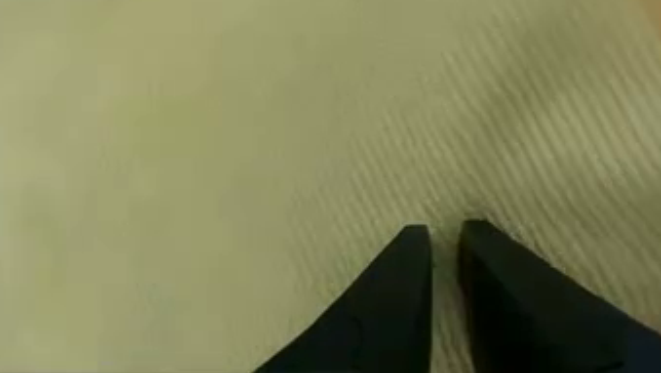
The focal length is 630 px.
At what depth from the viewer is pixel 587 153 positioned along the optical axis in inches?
3.83

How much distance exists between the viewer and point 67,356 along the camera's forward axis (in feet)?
0.493

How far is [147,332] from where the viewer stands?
0.458 feet

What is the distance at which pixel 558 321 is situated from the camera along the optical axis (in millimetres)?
68

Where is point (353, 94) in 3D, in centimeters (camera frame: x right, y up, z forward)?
(0.5, 1.7, 11.7)

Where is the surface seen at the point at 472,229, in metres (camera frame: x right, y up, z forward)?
(0.023, -0.007, 0.101)

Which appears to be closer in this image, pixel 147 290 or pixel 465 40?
pixel 465 40

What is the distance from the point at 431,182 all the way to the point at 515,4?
0.111 ft

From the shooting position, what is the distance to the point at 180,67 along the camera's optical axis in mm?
134

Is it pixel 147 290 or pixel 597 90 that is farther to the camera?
pixel 147 290

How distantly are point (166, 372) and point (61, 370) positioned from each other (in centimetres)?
3.0

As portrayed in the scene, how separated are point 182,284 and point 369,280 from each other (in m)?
0.064

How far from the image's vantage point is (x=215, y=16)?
0.429ft

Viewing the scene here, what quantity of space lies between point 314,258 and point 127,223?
45 mm

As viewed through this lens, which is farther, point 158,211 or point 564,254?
point 158,211

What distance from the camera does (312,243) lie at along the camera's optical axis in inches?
4.82

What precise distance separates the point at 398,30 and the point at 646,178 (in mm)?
49

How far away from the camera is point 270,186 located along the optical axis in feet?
0.413

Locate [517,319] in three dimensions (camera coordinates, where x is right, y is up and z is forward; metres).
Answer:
(0.022, -0.015, 0.073)

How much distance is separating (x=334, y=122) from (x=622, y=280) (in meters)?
0.057

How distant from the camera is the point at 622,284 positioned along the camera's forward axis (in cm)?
9.7
